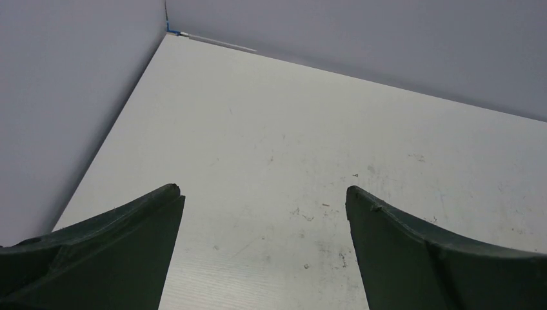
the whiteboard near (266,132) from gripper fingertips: 15.7 inches
